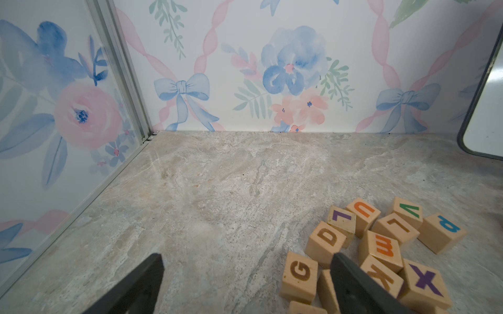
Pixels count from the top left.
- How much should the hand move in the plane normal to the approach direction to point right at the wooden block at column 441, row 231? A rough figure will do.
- right: 22 centimetres and down: 7 centimetres
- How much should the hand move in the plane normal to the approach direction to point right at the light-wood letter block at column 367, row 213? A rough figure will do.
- right: 15 centimetres and down: 7 centimetres
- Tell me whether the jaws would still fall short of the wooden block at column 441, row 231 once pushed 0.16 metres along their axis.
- no
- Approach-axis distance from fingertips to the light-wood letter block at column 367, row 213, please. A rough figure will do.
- 10 centimetres
